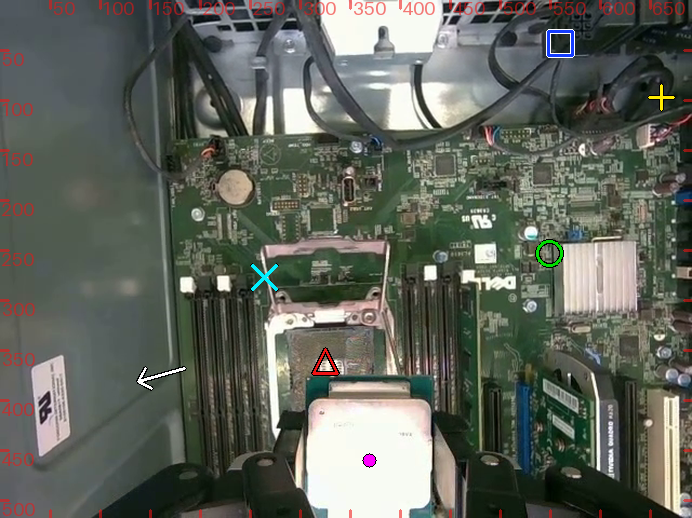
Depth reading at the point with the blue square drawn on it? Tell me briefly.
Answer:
The camera is 19.7 centimeters from the point with the blue square drawn on it.
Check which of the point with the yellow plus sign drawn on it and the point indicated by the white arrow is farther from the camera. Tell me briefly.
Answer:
The point with the yellow plus sign drawn on it is more distant.
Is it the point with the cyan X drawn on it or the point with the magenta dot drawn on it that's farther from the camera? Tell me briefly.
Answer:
Probably the point with the cyan X drawn on it.
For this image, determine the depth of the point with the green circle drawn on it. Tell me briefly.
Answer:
Its depth is about 25.8 centimeters.
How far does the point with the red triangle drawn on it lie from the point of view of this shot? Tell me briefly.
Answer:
It's roughly 25.6 centimeters from the lens.
